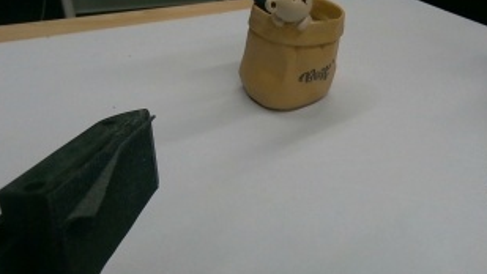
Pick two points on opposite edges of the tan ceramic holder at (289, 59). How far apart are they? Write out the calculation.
True size ≈ 7.4 cm
Edge pixels: (246, 44), (334, 60)
Apparent size = sqrt((334 - 246)^2 + (60 - 44)^2) = 89 px
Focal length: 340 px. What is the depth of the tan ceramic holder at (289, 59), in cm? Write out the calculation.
Distance = focal length * true size / apparent size = 340 * 7.4 / 89 = 28.3 cm
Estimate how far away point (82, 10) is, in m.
1.500
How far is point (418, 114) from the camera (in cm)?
31.3
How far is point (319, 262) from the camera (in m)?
0.178
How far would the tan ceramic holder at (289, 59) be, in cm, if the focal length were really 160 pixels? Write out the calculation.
Distance = focal length * true size / apparent size = 160 * 7.4 / 89 = 13.3 cm
